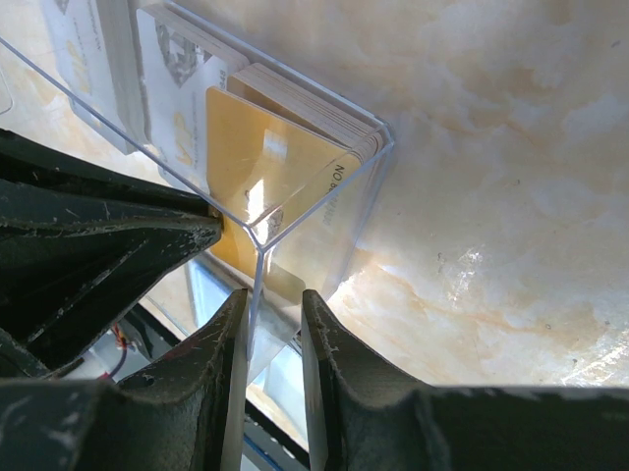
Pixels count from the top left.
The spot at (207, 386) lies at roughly 7 cm from the camera.
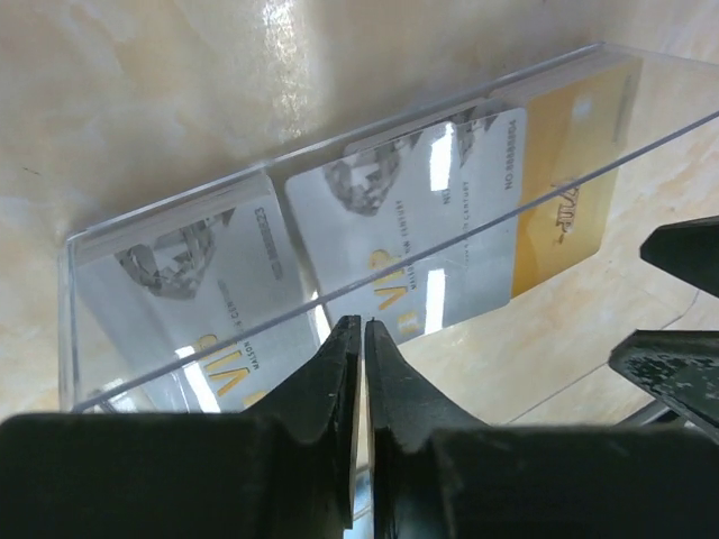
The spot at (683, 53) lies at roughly 20 cm from the camera.
